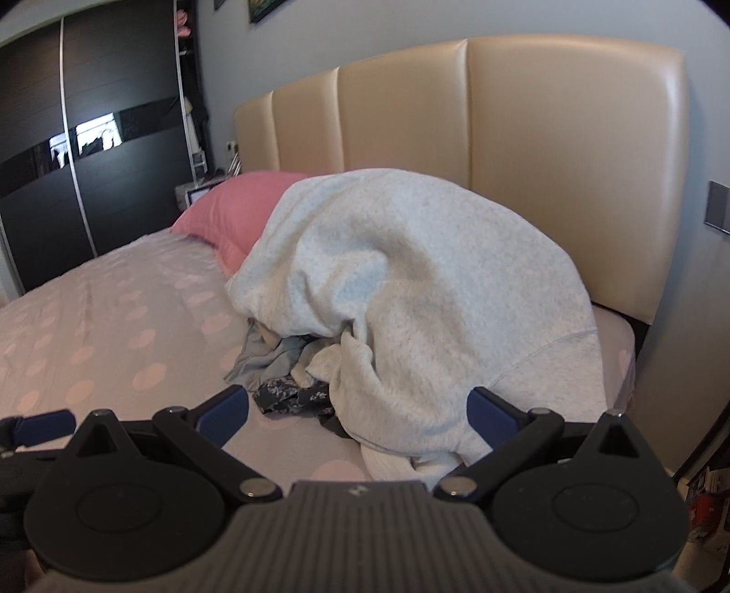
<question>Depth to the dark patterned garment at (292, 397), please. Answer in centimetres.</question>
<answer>43.9</answer>
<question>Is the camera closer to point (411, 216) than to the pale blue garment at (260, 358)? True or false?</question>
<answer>true</answer>
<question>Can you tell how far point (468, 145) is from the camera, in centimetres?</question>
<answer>68.2</answer>
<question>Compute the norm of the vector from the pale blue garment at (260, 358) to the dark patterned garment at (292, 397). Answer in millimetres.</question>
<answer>117</answer>
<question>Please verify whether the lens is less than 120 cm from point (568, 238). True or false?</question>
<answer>true</answer>
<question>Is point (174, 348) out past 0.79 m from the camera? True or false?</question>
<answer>false</answer>
